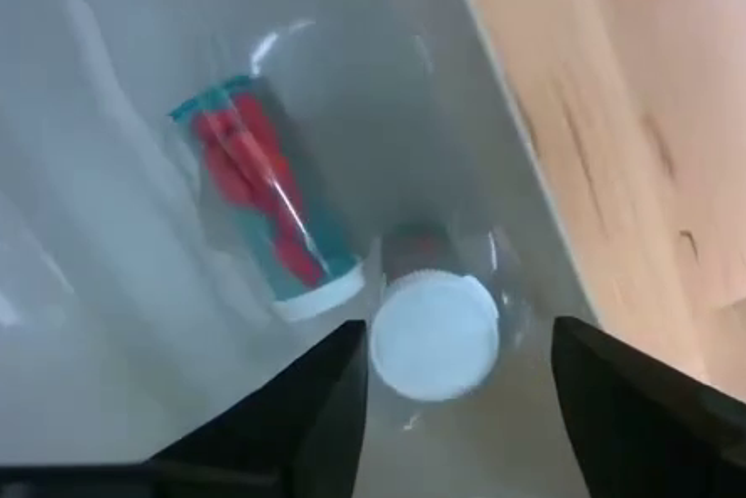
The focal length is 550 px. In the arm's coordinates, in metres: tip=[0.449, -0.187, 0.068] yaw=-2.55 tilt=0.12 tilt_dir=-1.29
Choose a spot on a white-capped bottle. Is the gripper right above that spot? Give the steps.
White-capped bottle: at (436, 333)
Where the gripper would land: (473, 347)
Offset right in the picture ≈ -0.008 m
Offset up in the picture ≈ 0.003 m
Picture right, in the arm's axes = (cos(yaw), sin(yaw)) = (cos(-2.55), sin(-2.55)) = (-0.830, -0.558)
Picture up, in the arm's axes = (-sin(yaw), cos(yaw)) = (0.558, -0.830)
Move = offset right × picture right + offset up × picture up = -0.008 × (-0.830, -0.558) + 0.003 × (0.558, -0.830) = (0.008, 0.002) m
Target = tip + move = (0.449, -0.187) + (0.008, 0.002) = (0.457, -0.185) m
Distance to move = √(0.008² + 0.002²) = 0.008 m
Lined up (within 0.02 m)? 0.008 < 0.02, so yes
